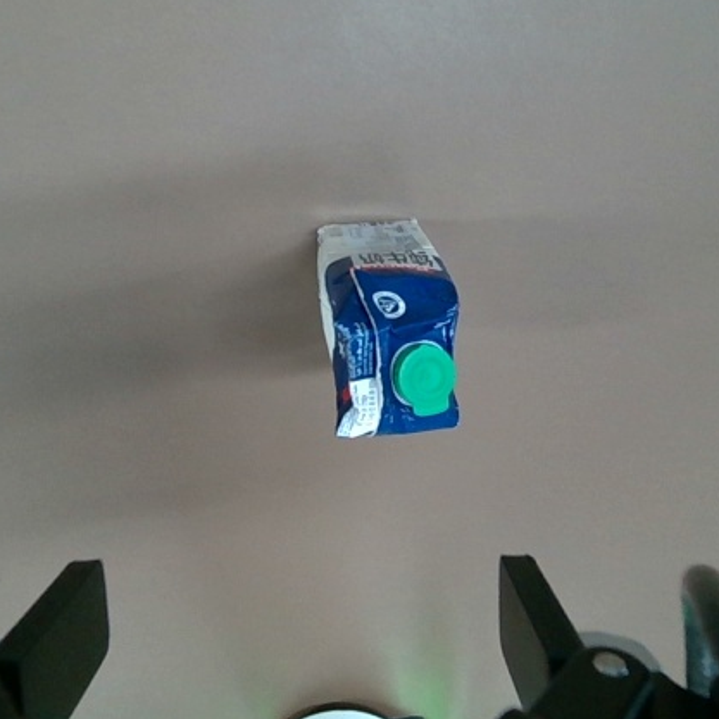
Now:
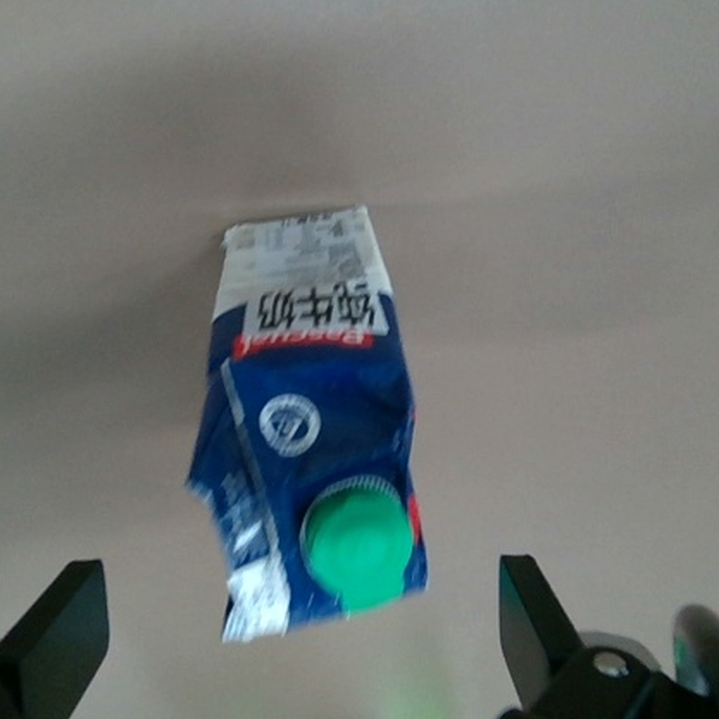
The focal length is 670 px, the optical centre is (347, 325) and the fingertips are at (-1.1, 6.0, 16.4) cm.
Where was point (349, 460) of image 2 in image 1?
[422, 324]
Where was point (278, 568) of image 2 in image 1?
[378, 381]
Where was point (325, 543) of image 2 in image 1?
[406, 369]
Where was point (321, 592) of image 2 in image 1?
[400, 403]
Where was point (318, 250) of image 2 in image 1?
[387, 238]
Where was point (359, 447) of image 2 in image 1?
[428, 317]
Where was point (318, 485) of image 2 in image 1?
[403, 339]
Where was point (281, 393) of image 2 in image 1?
[383, 290]
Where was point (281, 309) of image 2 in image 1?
[374, 257]
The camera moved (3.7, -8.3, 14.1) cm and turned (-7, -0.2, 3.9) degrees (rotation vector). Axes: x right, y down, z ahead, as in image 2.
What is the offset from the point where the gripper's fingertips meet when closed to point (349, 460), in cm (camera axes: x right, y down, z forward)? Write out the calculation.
In image 1: (422, 324)
Lens distortion: small
With the camera's turn undone = (422, 324) rotated by (7, 0.2, -3.9) degrees = (422, 237)
Disparity in y = 237 - 460 = -223 px
Pixels from centre = 237 - 325 = -88 px
Depth = (focal length * move down - pixels from centre * move ahead) / disparity = (670 * (-8.3) - (-88) * 14.1) / (-223) = (-5561 - (-1240.8)) / (-223) = -4320.2 / (-223) = 19.4 cm
Right of the camera = (x - centre x) * depth / focal length = (349 - 347) * 19.4 / 670 = 0.1 cm
Down from the camera = (y - centre y) * depth / focal length = (460 - 325) * 19.4 / 670 = 3.9 cm
Offset = (right, down, depth) - fingertips = (0.1, 3.9, 19.4) - (-1.1, 6.0, 16.4) = (1.2, -2.1, 3.0) cm
Between the fingers? no
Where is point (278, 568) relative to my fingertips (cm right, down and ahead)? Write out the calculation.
In image 1: (378, 381)
Lens distortion: small
With the camera's turn undone = (378, 381) rotated by (7, 0.2, -3.9) degrees = (381, 297)
Disparity in y = 297 - 568 = -271 px
Pixels from centre = 297 - 325 = -28 px
Depth = (focal length * move down - pixels from centre * move ahead) / disparity = (670 * (-8.3) - (-28) * 14.1) / (-271) = (-5561 - (-394.8)) / (-271) = -5166.2 / (-271) = 19.1 cm
Right of the camera = (x - centre x) * depth / focal length = (278 - 347) * 19.1 / 670 = -2.0 cm
Down from the camera = (y - centre y) * depth / focal length = (568 - 325) * 19.1 / 670 = 6.9 cm
Offset = (right, down, depth) - fingertips = (-2.0, 6.9, 19.1) - (-1.1, 6.0, 16.4) = (-0.9, 0.9, 2.7) cm
Between the fingers? no
